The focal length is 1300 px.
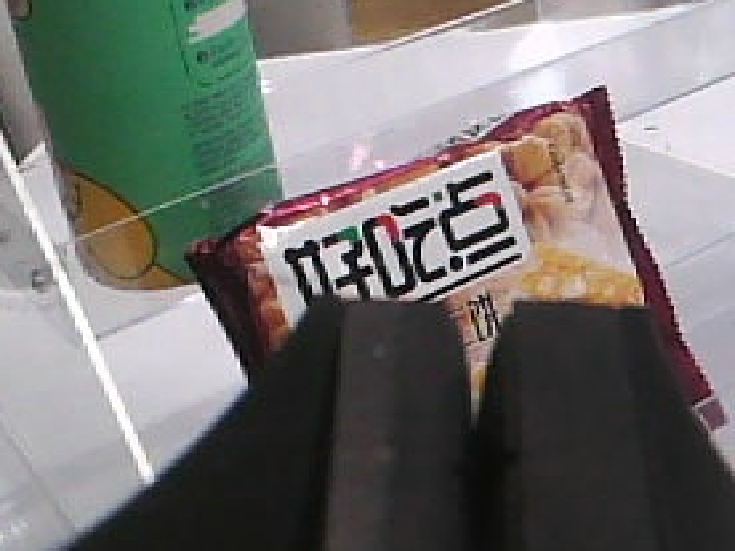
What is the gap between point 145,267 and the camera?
0.392 metres

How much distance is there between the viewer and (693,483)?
0.295 ft

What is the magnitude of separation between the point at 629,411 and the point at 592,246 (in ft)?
1.015

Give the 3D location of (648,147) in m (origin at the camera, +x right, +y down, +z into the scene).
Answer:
(0.150, -0.067, 0.686)

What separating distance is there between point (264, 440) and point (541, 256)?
1.002 ft

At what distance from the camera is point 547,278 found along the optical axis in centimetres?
39.5

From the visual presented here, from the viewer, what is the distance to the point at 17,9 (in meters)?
0.376

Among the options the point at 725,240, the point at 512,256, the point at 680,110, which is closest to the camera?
the point at 512,256

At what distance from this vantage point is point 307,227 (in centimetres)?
36.2

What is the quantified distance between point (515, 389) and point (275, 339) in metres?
0.267

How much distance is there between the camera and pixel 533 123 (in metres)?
0.398

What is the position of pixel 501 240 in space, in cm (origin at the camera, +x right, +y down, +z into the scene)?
(4.0, -1.0, 38.7)

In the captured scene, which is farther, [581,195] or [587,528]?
[581,195]

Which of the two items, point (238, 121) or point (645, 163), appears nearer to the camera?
point (238, 121)

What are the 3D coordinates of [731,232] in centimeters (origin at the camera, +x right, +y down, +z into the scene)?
(16.3, -1.8, 57.8)

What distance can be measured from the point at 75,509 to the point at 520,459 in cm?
42.2

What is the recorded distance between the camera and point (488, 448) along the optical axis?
98 millimetres

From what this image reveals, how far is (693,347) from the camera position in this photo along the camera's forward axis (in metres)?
0.502

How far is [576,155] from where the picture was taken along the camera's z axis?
40.2 cm

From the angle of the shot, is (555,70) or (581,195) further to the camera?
(555,70)

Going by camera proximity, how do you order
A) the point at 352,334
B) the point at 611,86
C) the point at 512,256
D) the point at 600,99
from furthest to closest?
the point at 611,86 > the point at 600,99 > the point at 512,256 > the point at 352,334

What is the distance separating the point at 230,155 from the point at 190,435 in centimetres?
16.4
